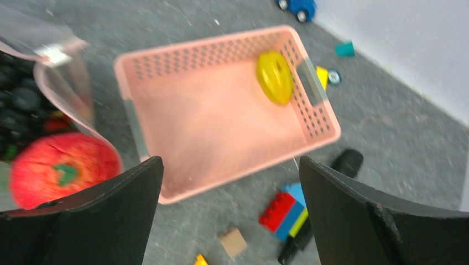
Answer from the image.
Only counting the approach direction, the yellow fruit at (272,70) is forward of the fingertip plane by 26.5 centimeters.
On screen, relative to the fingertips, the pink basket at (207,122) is higher.
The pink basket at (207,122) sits 26.7 centimeters from the gripper's fingertips.
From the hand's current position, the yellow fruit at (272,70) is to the right.
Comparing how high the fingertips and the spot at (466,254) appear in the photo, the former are higher.
